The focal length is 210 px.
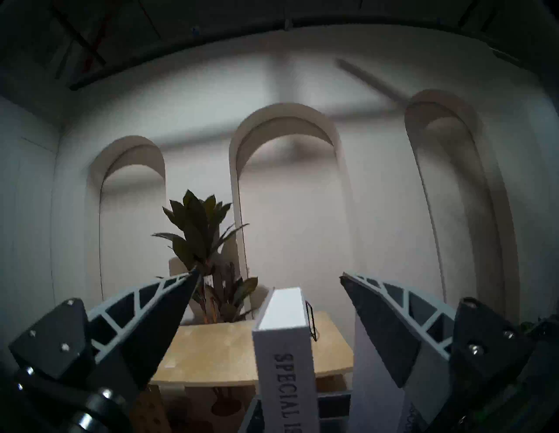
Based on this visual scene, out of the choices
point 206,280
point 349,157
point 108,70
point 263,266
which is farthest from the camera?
point 108,70

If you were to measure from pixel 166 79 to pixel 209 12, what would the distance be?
220.7cm

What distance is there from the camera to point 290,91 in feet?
5.049

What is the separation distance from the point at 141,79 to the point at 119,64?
15.74 inches

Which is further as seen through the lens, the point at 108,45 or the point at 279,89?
the point at 108,45

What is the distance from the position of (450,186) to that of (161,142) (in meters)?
2.283

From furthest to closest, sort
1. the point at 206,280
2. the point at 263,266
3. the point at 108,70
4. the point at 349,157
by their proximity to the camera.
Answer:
the point at 108,70 → the point at 263,266 → the point at 349,157 → the point at 206,280

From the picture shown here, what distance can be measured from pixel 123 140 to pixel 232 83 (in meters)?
1.024

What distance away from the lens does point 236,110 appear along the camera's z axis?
154.1 cm

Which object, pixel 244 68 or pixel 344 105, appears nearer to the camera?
pixel 344 105

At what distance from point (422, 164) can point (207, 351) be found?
1.902 metres

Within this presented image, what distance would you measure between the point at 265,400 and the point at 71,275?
6.949ft

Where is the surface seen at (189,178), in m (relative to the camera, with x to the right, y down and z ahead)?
(-0.608, -0.260, 1.481)

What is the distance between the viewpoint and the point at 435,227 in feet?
4.850

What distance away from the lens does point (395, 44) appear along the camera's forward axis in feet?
5.111

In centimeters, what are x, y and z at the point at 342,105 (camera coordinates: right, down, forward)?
(49.1, -80.8, 149.0)

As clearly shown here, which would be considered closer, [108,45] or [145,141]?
[145,141]

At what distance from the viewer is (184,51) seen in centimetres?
169.2

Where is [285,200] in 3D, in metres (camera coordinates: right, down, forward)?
(0.082, -0.113, 1.601)

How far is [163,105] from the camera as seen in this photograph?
1.603 m

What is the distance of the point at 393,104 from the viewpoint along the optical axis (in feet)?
4.796

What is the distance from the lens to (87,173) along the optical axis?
5.105 ft

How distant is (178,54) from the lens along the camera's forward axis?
1690 millimetres
